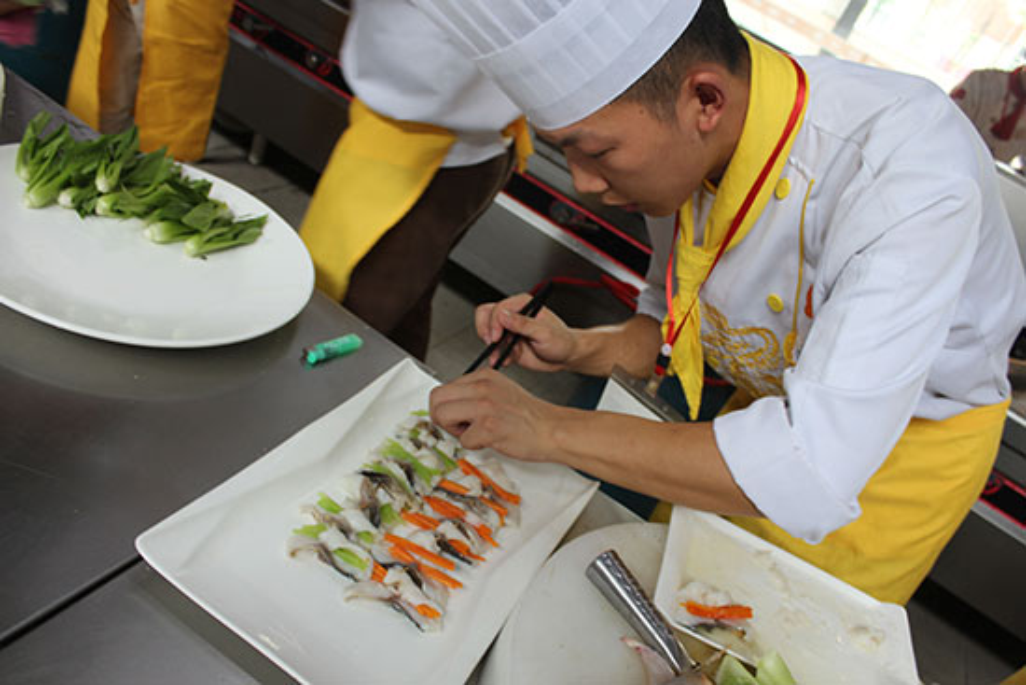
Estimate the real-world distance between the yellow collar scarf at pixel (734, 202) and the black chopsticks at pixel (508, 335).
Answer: ~12.7 in
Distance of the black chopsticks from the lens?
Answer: ~50.4 in
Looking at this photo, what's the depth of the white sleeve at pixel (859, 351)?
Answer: ~36.8 in
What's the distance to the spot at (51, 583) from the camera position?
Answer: ~34.2 in
